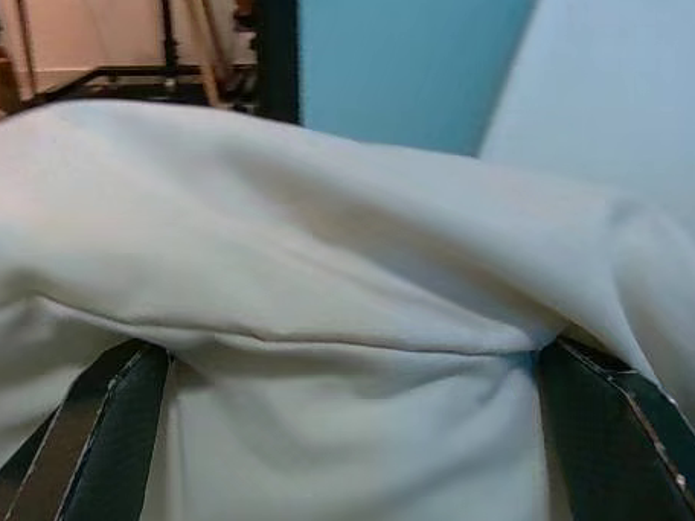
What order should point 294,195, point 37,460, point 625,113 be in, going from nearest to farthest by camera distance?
point 37,460 < point 294,195 < point 625,113

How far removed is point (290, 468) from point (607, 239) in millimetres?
62

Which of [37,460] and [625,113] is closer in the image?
[37,460]

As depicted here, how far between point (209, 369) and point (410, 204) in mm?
42

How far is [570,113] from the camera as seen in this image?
0.398 m

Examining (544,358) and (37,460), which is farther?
(544,358)

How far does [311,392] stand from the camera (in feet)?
0.321

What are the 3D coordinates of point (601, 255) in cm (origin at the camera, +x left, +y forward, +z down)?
(-3.9, 9.6, -0.1)

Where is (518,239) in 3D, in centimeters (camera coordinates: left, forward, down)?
(-2.6, 9.4, -0.3)

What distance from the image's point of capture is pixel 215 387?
10.1 centimetres

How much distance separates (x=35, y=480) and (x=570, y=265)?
0.257 feet

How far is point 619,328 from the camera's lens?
3.75 inches

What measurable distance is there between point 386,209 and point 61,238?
0.049m

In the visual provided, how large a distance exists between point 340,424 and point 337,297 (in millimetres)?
20

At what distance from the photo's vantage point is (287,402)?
0.098 metres

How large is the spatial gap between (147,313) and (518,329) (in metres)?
0.058

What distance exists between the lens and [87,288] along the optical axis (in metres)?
0.088

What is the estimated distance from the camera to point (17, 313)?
0.290ft

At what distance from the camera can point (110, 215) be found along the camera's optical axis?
0.308 ft

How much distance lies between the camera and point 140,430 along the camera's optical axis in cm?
8.8

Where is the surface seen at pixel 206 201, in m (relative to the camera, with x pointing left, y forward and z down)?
(0.023, 0.100, -0.010)

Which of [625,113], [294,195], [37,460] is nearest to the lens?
[37,460]
